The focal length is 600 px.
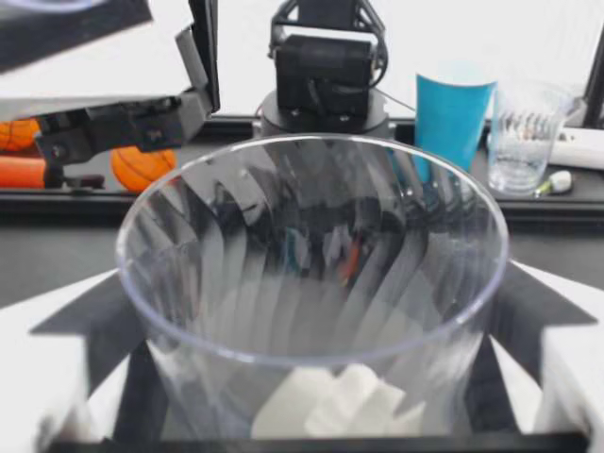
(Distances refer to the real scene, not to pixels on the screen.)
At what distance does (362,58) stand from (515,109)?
0.620ft

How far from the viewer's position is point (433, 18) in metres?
0.75

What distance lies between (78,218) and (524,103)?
1.482 feet

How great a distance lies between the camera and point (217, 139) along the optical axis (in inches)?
27.95

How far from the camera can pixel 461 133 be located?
61.7cm

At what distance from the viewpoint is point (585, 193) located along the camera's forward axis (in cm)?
63.5

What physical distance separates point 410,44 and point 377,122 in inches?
11.38

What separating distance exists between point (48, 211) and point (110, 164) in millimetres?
96

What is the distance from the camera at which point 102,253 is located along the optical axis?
1.783 ft

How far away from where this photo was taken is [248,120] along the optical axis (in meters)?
0.71

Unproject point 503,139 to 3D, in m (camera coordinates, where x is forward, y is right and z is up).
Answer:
(0.613, 0.186, 0.086)

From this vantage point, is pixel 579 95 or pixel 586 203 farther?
pixel 579 95

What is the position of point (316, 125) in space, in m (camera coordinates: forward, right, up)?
(0.544, -0.004, 0.088)

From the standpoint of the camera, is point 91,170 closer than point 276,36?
No

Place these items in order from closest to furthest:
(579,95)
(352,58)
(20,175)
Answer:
(352,58) < (20,175) < (579,95)

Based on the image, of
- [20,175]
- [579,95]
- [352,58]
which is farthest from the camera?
[579,95]

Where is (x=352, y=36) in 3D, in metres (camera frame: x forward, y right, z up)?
(0.516, 0.027, 0.160)

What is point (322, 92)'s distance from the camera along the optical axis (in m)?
0.54

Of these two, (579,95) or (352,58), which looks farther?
(579,95)

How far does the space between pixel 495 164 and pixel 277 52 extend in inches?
10.43

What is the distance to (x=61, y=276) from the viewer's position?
0.52 m

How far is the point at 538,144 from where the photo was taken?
0.60 metres

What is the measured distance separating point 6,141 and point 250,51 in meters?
0.34
